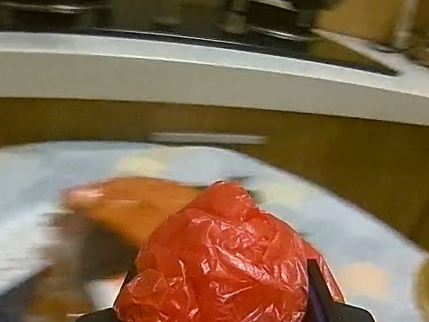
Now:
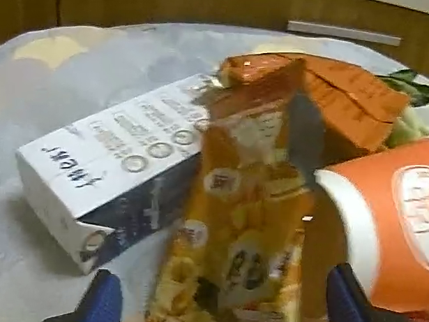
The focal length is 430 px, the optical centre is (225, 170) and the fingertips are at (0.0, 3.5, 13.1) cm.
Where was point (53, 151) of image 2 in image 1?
out of view
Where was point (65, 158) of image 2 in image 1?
out of view
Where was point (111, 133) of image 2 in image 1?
out of view
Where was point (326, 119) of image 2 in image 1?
[130, 237]
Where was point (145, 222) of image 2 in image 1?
[6, 318]
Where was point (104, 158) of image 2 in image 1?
out of view
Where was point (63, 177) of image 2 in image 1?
out of view
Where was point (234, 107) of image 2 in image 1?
[74, 228]
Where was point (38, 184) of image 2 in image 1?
out of view
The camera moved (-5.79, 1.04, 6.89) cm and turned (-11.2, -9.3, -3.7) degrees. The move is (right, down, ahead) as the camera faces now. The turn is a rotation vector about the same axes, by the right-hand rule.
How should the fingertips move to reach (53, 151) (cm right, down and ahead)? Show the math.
Match in image 1: out of view, so can't triangulate
Estimated depth ≈ 18.2 cm
Right of the camera ≈ -7.7 cm
Down from the camera ≈ -0.8 cm
Offset = (right, down, depth) - fingertips = (-7.7, -0.8, 18.2) - (0.0, 3.5, 13.1) = (-7.7, -4.3, 5.1) cm
If I closed now, would that point be between the fingertips? no
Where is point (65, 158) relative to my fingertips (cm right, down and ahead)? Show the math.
Match in image 1: out of view, so can't triangulate
Estimated depth ≈ 18.1 cm
Right of the camera ≈ -7.1 cm
Down from the camera ≈ -0.5 cm
Offset = (right, down, depth) - fingertips = (-7.1, -0.5, 18.1) - (0.0, 3.5, 13.1) = (-7.1, -4.0, 5.0) cm
If I closed now, would that point be between the fingertips? no
